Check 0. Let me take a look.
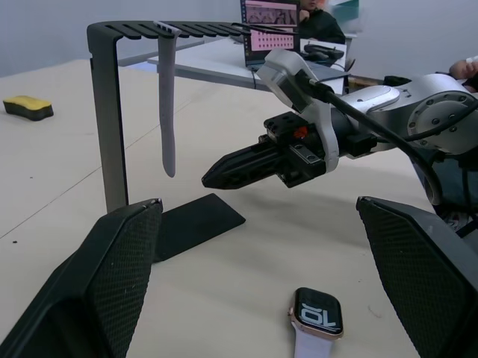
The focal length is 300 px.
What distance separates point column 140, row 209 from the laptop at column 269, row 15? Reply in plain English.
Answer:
Measured in 3D, the distance from point column 140, row 209 to the laptop at column 269, row 15 is 110 centimeters.
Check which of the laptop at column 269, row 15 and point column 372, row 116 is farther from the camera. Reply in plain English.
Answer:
Of the pair the laptop at column 269, row 15 and point column 372, row 116, the one farther out is the laptop at column 269, row 15.
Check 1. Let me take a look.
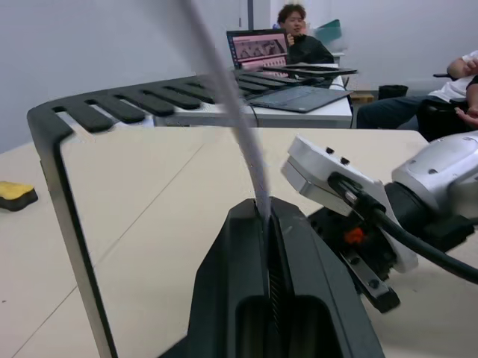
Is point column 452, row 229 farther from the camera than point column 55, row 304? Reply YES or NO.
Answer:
NO
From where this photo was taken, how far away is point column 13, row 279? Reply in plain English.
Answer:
Point column 13, row 279 appears at a camera distance of 28 centimeters.
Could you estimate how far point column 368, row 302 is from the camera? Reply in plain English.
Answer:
The camera sees point column 368, row 302 at a depth of 22 centimeters.
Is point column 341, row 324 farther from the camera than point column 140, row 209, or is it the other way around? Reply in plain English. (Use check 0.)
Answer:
Depth comparison of point column 341, row 324 and point column 140, row 209: the farther is point column 341, row 324.
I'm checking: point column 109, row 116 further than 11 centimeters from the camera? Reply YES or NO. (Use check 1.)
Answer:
NO
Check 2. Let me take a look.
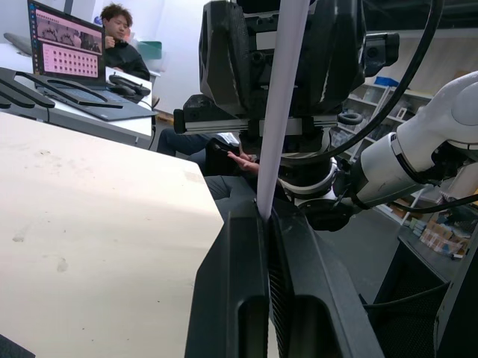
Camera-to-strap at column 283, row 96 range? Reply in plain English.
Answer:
The strap at column 283, row 96 is at a depth of 7 centimeters.
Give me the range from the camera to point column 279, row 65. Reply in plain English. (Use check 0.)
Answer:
Point column 279, row 65 has a depth from the camera of 23 centimeters.
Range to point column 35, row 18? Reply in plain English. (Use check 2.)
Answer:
Seen from the camera, point column 35, row 18 lies at a depth of 83 centimeters.
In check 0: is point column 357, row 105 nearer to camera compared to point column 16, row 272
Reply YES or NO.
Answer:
NO
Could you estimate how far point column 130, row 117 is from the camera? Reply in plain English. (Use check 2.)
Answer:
Point column 130, row 117 appears at a camera distance of 93 centimeters.
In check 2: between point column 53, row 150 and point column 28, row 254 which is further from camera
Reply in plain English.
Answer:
Ranking point column 53, row 150 and point column 28, row 254 by depth, the farther comes out as point column 53, row 150.
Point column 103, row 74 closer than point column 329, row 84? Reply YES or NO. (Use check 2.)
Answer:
NO
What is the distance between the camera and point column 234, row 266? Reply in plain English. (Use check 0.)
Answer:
The range from the camera to point column 234, row 266 is 25 centimeters.
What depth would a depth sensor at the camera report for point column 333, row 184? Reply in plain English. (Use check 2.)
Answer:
The picture puts point column 333, row 184 at a depth of 31 centimeters.
